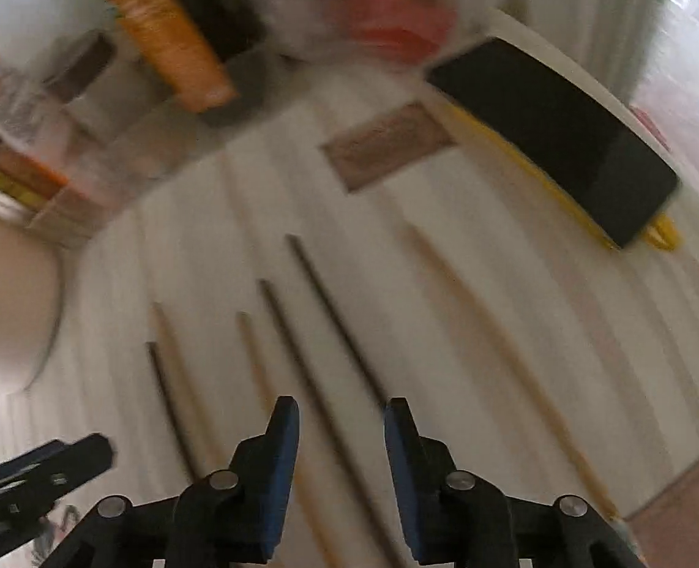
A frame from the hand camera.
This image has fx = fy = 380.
Operator: Guess how far the black phone at <557, 136> is from the lens. Round it. Answer in a sentence.
Robot: From where the picture was taken, the black phone at <557, 136> is about 0.17 m away.
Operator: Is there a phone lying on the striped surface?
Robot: Yes, there is.
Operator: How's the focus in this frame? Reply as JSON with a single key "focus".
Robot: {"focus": "blurry"}
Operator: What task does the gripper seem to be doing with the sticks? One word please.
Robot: Sorting
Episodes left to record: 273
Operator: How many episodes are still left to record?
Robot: There are 273 episodes left to record.
